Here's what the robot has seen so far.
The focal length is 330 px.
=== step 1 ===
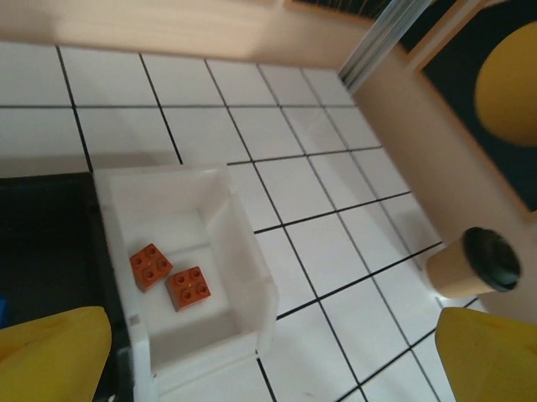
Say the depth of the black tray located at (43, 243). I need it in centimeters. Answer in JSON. {"answer_cm": 29.0}
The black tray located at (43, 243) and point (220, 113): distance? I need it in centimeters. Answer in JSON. {"answer_cm": 28.0}
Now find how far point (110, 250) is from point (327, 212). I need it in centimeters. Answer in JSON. {"answer_cm": 30.6}
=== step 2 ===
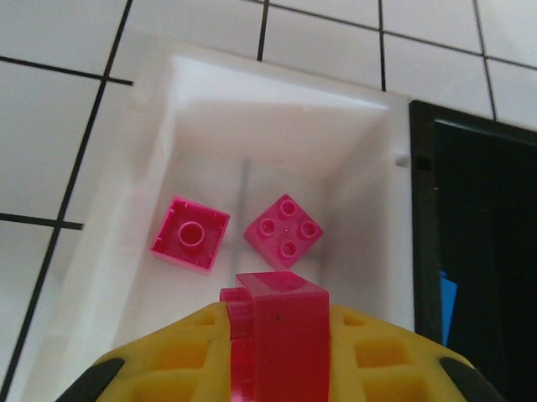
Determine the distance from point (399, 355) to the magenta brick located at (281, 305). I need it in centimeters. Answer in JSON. {"answer_cm": 2.5}
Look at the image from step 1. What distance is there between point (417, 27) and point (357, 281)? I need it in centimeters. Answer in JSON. {"answer_cm": 48.7}
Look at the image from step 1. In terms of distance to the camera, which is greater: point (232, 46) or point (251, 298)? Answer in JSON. {"answer": "point (232, 46)"}
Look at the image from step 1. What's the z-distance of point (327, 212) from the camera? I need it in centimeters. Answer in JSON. {"answer_cm": 47.2}
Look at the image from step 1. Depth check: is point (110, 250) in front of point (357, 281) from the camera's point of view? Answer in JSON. {"answer": true}
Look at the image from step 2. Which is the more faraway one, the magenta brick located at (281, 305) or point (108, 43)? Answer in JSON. {"answer": "point (108, 43)"}
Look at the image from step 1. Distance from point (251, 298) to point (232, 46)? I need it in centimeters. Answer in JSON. {"answer_cm": 41.3}
